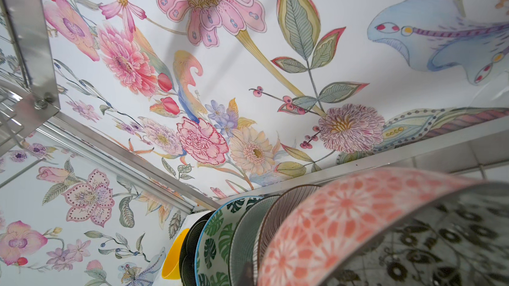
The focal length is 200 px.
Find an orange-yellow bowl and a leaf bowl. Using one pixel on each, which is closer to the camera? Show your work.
Orange-yellow bowl: at (170, 274), depth ~ 44.6 cm
Leaf bowl: at (213, 249), depth ~ 21.0 cm
Depths: 21.0 < 44.6
Closer: leaf bowl
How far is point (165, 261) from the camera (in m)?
0.513
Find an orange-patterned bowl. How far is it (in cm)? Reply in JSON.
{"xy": [396, 273], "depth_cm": 12.0}
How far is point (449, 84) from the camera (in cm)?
21.3
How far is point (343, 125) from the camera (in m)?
0.294
